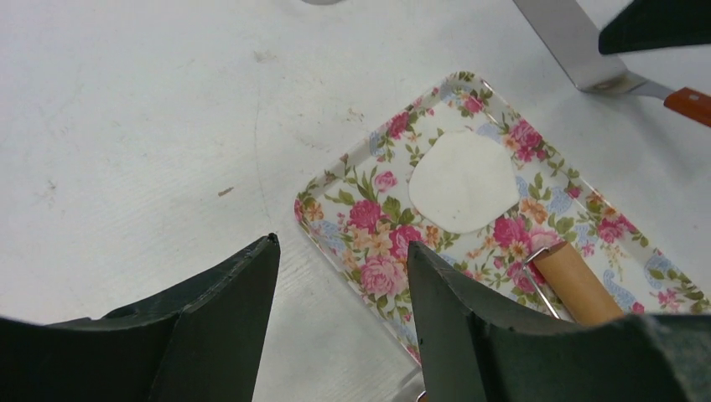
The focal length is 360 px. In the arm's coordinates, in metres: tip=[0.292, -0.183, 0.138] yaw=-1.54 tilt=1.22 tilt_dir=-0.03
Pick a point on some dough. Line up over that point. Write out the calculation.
Dough: at (463, 180)
Going straight down, the gripper lands at: (322, 283)
Error right in the image ~ 0.116 m
Error up in the image ~ 0.087 m
Image right, in the arm's axes = (cos(yaw), sin(yaw)) = (cos(-1.54), sin(-1.54)) = (0.031, -1.000)
Image up, in the arm's axes = (-sin(yaw), cos(yaw)) = (1.000, 0.031)
Move = error right * image right + error up * image up = 0.116 * (0.031, -1.000) + 0.087 * (1.000, 0.031) = (0.091, -0.113) m
New position = tip + move = (0.292, -0.183) + (0.091, -0.113) = (0.383, -0.296) m
Distance to move = sqrt(0.091**2 + (-0.113)**2) = 0.145 m
Lined up already (within 0.02 m)? 0.145 >= 0.02, so no
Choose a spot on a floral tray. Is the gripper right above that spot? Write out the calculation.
Floral tray: at (359, 218)
Going straight down, the gripper lands at: (322, 283)
Error right in the image ~ 0.028 m
Error up in the image ~ 0.051 m
Image right, in the arm's axes = (cos(yaw), sin(yaw)) = (cos(-1.54), sin(-1.54)) = (0.031, -1.000)
Image up, in the arm's axes = (-sin(yaw), cos(yaw)) = (1.000, 0.031)
Move = error right * image right + error up * image up = 0.028 * (0.031, -1.000) + 0.051 * (1.000, 0.031) = (0.052, -0.026) m
New position = tip + move = (0.292, -0.183) + (0.052, -0.026) = (0.344, -0.209) m
Distance to move = sqrt(0.052**2 + (-0.026)**2) = 0.058 m
Lined up (within 0.02 m)? 0.058 >= 0.02, so no
